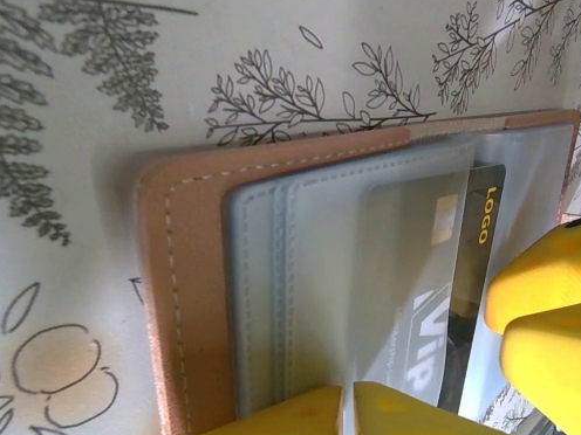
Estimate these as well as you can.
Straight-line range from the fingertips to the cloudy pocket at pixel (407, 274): 1.2 inches.
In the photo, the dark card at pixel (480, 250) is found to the right of the gripper.
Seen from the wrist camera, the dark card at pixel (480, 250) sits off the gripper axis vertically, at 0.6 inches up.
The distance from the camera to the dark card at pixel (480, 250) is 4.9 inches.
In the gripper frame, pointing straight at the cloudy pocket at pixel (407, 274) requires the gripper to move up.
